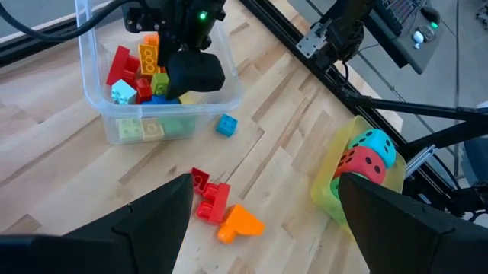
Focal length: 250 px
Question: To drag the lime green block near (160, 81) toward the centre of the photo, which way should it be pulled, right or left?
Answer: right

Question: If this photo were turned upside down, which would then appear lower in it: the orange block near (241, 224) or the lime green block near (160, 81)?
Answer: the lime green block

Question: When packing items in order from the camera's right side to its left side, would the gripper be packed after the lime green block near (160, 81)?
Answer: no

